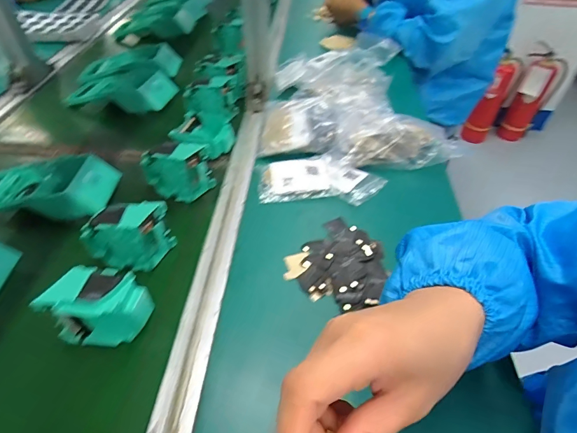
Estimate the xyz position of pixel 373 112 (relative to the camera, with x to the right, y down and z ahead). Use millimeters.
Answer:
(132, -162, 564)

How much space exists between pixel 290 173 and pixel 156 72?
341mm

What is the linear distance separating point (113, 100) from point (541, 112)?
2.214m

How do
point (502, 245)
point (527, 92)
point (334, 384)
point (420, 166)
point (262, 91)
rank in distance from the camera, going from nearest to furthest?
point (334, 384), point (502, 245), point (420, 166), point (262, 91), point (527, 92)

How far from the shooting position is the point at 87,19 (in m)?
0.874

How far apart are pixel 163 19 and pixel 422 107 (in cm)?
69.5

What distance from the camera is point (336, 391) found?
0.516ft

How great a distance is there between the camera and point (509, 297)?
9.09 inches

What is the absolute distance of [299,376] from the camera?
0.530 ft

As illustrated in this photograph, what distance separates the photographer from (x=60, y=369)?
0.398 meters

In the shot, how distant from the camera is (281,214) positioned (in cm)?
49.8

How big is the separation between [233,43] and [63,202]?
0.530 meters

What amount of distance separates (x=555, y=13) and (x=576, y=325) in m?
1.975

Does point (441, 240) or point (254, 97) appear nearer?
point (441, 240)

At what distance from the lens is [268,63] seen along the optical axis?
67.9cm

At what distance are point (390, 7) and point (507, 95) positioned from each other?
1.294 m

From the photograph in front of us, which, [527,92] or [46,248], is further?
[527,92]

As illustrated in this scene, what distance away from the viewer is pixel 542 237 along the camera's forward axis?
12.20 inches

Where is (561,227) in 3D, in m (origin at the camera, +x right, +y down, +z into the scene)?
(0.232, 0.009, 0.303)

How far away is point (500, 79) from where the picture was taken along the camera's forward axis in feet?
5.653

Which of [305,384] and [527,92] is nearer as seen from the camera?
[305,384]

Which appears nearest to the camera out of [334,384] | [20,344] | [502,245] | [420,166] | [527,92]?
[334,384]

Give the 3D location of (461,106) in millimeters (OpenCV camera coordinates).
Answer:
(502, -319, 1042)
